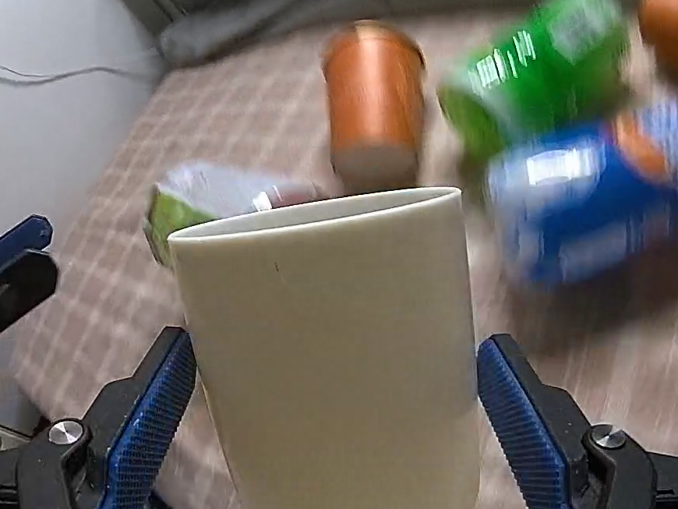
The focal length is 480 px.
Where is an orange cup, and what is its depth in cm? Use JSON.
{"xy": [377, 96], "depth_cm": 27.5}
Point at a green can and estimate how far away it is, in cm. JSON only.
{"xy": [541, 65], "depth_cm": 22.5}
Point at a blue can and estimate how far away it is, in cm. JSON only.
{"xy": [619, 197], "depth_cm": 16.4}
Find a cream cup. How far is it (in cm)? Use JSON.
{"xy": [338, 384], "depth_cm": 8.9}
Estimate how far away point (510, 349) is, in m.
0.104
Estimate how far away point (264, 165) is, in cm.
37.7
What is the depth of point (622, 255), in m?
0.174
